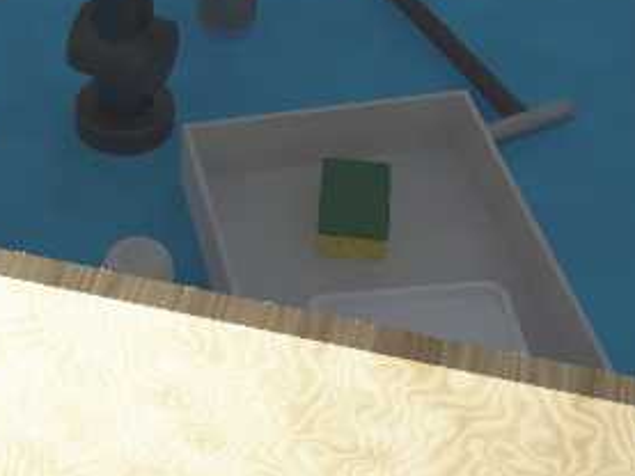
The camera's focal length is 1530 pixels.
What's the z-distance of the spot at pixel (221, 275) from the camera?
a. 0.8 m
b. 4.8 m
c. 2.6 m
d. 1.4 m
d
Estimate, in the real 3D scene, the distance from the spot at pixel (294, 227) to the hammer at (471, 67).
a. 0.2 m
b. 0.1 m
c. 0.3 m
c
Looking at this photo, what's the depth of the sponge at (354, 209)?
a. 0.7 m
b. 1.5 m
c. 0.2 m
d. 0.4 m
b
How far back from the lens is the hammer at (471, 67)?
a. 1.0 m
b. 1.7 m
b
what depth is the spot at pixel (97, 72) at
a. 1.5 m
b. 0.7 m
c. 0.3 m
a
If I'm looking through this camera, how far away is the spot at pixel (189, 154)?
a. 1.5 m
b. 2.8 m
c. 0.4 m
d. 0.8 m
a
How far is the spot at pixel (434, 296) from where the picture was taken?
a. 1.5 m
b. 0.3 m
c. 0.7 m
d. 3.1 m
a
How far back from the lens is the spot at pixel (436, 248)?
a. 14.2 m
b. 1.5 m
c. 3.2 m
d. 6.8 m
b
